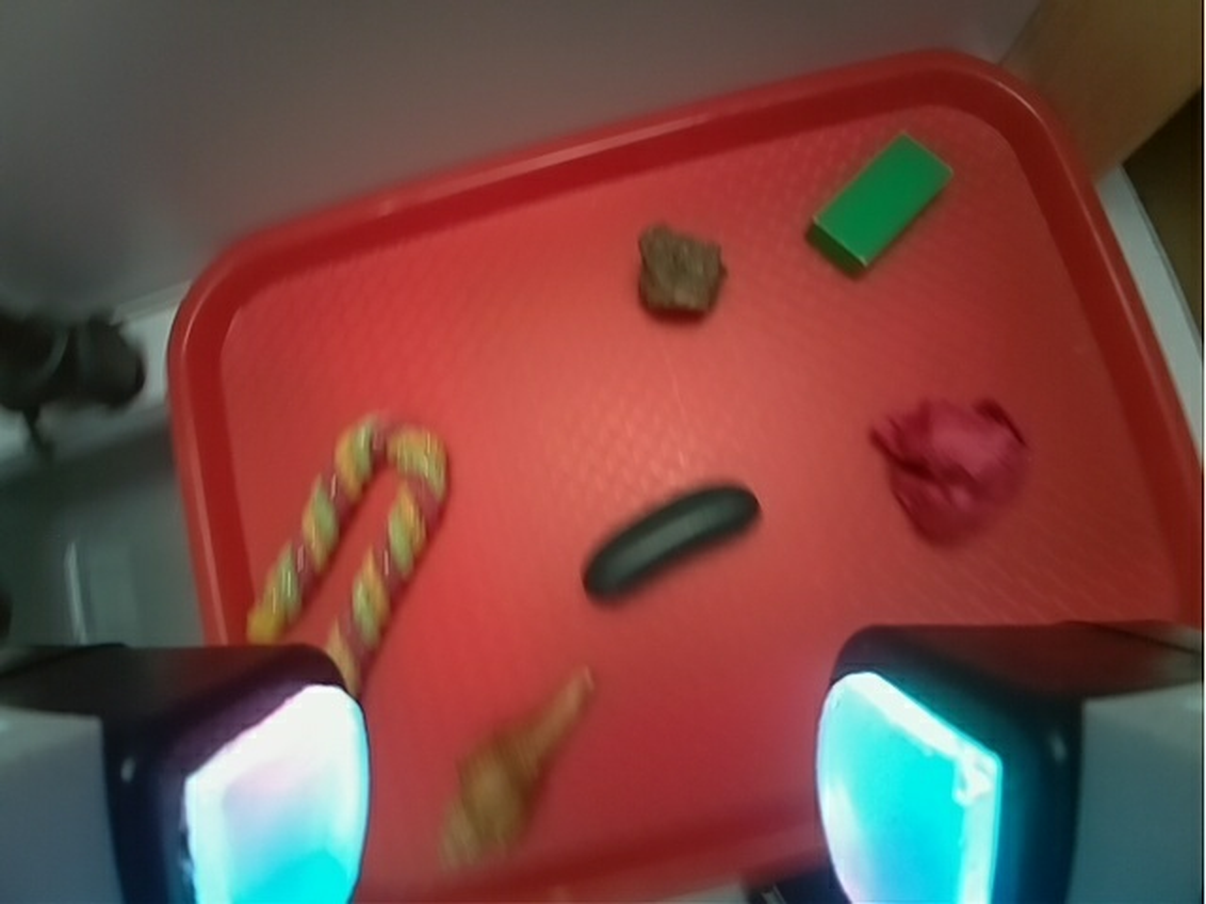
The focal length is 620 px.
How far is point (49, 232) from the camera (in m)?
0.250
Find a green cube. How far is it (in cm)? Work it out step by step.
Pixel: (907, 177)
Edges: (854, 178), (904, 229)
Apparent span = sqrt((904 - 854)^2 + (229 - 178)^2) = 71 px
True span: about 3.0 cm
Depth = focal length * true span / apparent span = 620 * 3.0 / 71 = 26.2 cm
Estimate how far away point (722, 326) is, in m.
0.266
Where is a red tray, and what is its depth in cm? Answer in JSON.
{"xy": [462, 302], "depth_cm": 27.7}
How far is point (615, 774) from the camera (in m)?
0.244
